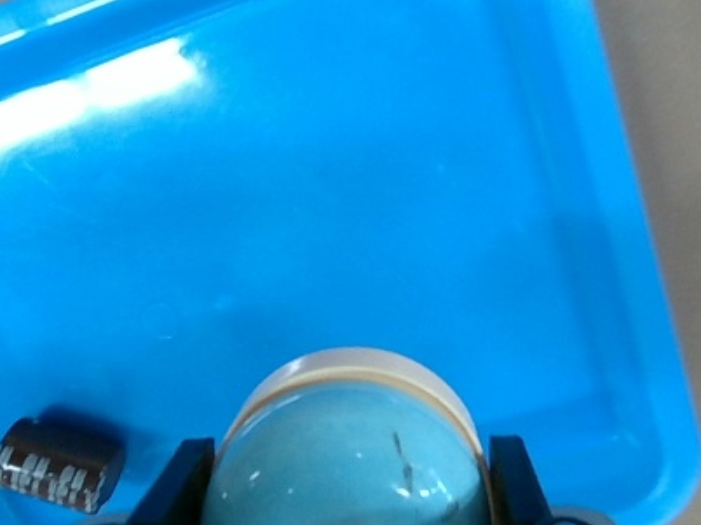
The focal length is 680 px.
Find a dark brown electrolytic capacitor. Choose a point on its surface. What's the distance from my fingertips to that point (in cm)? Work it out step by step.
Where the fingertips would meet: pixel (350, 464), depth ≈ 16.4 cm
Dark brown electrolytic capacitor: pixel (63, 464), depth ≈ 27.7 cm
Forward = object depth − fingertip depth = 27.7 − 16.4 = 11.3 cm
Right of the fingertips ≈ -12.6 cm
Down from the fingertips ≈ 4.2 cm
Distance = √(forward² + right² + down²) = √(11.3² + (-12.6)² + 4.2²) = 17.4 cm
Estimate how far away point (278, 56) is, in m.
0.249
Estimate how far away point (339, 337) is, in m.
0.280
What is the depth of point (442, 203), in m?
0.260
